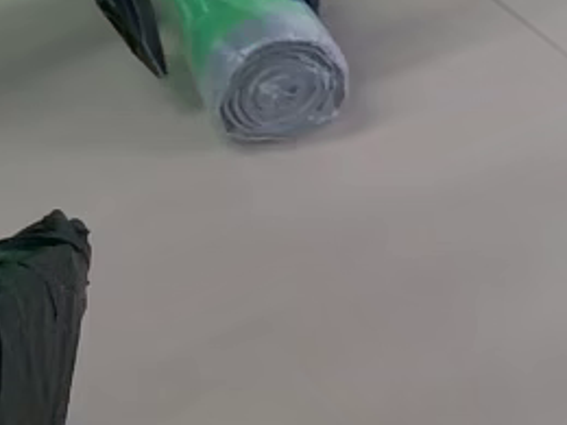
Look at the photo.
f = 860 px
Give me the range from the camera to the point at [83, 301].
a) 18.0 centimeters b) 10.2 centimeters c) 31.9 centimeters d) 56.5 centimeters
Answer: b)
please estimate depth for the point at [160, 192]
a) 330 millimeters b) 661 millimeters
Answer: a)
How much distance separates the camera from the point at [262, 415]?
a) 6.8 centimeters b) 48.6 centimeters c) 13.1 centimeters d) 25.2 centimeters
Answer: d)
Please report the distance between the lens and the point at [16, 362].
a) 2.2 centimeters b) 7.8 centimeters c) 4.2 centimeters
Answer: b)
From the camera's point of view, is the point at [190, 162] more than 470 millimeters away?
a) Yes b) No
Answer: b)
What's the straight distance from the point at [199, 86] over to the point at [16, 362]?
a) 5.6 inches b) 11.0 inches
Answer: b)
